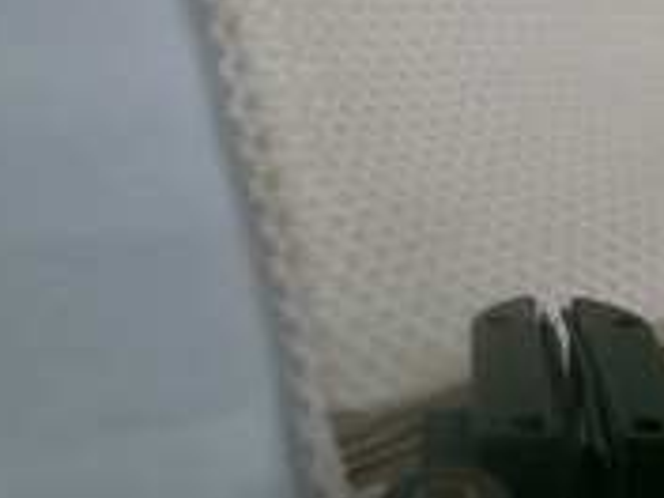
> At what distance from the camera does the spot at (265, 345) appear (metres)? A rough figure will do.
About 0.13 meters.
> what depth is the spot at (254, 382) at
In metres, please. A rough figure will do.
About 0.13 meters.
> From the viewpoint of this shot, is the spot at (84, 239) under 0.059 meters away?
No.
